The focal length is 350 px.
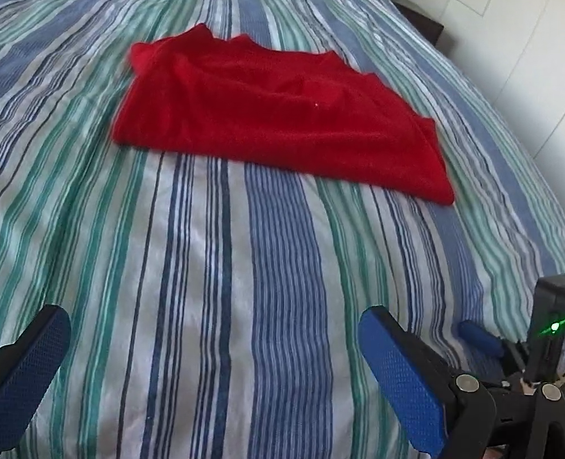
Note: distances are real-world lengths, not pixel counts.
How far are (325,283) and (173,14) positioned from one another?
0.486m

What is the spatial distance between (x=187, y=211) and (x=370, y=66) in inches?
17.61

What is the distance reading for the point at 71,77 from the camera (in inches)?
12.01

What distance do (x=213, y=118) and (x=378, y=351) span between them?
10.05 inches

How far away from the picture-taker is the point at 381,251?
0.946 feet

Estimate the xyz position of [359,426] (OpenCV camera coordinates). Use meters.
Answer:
(0.055, 0.125, 0.196)

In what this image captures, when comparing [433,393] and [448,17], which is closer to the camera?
[433,393]

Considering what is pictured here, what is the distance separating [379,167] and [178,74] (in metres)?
0.221

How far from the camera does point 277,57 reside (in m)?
0.437

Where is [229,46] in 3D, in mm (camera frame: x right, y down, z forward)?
(-61, -239, 410)

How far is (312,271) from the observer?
0.249m

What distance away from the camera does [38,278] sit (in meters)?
0.178

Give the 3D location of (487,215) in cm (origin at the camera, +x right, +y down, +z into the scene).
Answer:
(25.8, -1.3, 38.1)

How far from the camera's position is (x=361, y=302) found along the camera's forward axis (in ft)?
0.825

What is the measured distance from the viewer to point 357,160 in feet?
1.084

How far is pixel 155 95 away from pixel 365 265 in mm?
234

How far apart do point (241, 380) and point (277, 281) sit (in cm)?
7.3

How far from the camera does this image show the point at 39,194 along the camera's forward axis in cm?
21.2

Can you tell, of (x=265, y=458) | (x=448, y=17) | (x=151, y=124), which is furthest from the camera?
(x=448, y=17)

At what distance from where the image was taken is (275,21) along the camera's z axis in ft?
1.782

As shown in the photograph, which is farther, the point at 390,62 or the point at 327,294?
the point at 390,62

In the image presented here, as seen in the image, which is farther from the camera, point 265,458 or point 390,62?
point 390,62

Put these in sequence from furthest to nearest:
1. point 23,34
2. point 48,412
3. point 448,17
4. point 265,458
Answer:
point 448,17, point 23,34, point 265,458, point 48,412
